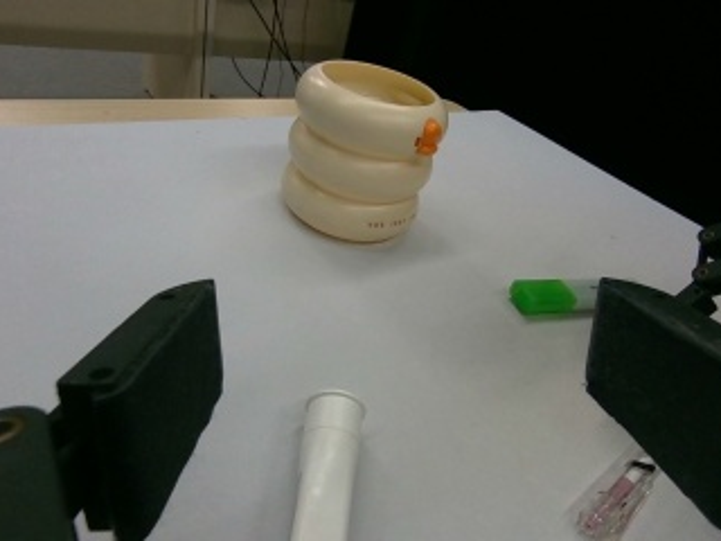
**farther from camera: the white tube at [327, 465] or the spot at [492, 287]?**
spot at [492, 287]

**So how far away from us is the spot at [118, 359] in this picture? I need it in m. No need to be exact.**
0.07

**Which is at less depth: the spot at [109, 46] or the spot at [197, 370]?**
spot at [197, 370]

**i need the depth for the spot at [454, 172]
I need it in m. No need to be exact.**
0.49

